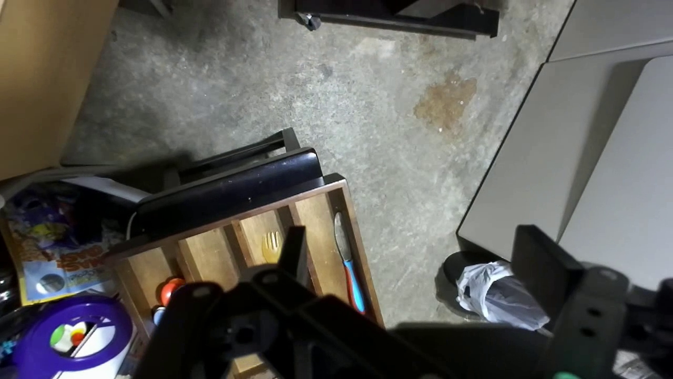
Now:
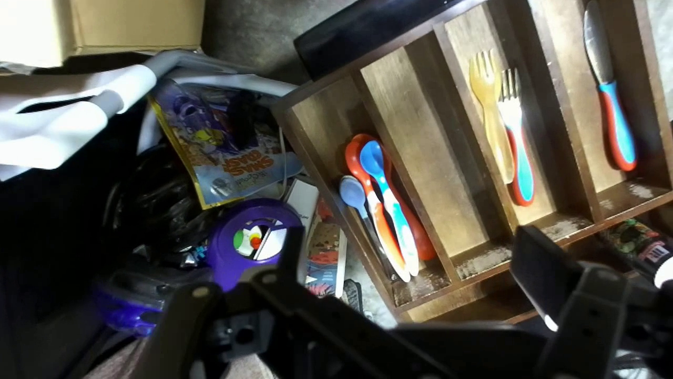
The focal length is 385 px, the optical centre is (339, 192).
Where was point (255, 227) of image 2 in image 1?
[81, 323]
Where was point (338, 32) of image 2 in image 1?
[172, 205]
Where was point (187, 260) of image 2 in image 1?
out of view
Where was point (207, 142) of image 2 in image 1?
[45, 236]
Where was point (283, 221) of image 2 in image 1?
[112, 319]
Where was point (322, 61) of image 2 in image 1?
[156, 222]
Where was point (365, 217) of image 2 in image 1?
hidden
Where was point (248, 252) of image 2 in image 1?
[66, 348]
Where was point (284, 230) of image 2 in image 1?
[111, 327]
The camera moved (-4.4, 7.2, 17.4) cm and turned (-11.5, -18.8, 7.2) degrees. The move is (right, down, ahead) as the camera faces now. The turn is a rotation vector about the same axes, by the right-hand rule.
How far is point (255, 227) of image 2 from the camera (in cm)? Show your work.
Same point in image 1: (81, 323)
Lens distortion: small
Without the rotation = (81, 323) rotated by (11.5, 18.8, -7.2) degrees = (253, 248)
Parallax in y = 248 - 227 = 21 px
Pixels from centre = 248 - 192 = 56 px
Depth = (focal length * move down - pixels from centre * move ahead) / parallax = (385 * 7.2 - 56 * 17.4) / 21 = (2772 - 974.4) / 21 = 1797.6 / 21 = 85.6 cm
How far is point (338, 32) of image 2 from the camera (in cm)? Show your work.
Same point in image 1: (172, 205)
Lens distortion: small
Without the rotation = (172, 205) rotated by (11.5, 18.8, -7.2) degrees = (305, 141)
Parallax in y = 141 - 32 = 109 px
Pixels from centre = 141 - 192 = -51 px
Depth = (focal length * move down - pixels from centre * move ahead) / parallax = (385 * 7.2 - (-51) * 17.4) / 109 = (2772 - (-887.4)) / 109 = 3659.4 / 109 = 33.6 cm
